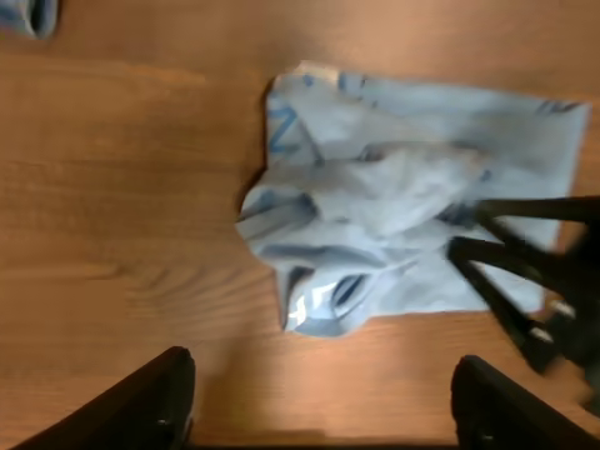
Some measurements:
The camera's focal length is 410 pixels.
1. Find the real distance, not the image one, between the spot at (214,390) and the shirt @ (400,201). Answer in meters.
About 0.273 m
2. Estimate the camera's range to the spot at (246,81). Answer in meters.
About 0.308 m
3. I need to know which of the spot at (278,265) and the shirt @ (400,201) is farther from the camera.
The spot at (278,265)
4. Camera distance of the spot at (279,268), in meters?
About 0.324 m
